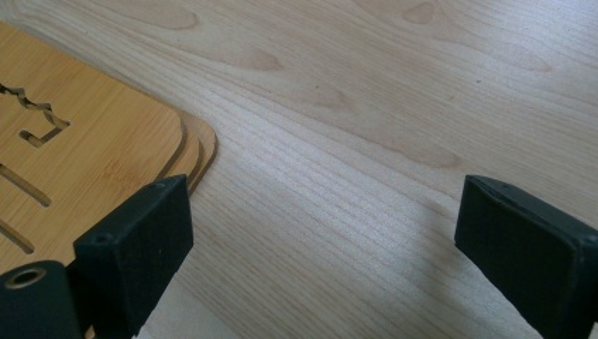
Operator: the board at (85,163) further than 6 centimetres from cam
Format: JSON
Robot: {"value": true}
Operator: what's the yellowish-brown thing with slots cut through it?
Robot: it's a bamboo board with rounded corners, on top of a small stack of similar ones.
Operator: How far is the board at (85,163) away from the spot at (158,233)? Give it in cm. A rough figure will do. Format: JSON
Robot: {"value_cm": 7}
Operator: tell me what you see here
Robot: a stack of bamboo boards with cut-out slots sits at the left on a pale wood-grain surface. two black gripper fingers poke in from the lower left and lower right. the rest of the surface is pretty much empty.
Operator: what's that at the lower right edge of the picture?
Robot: that's one of the gripper's black fingers.
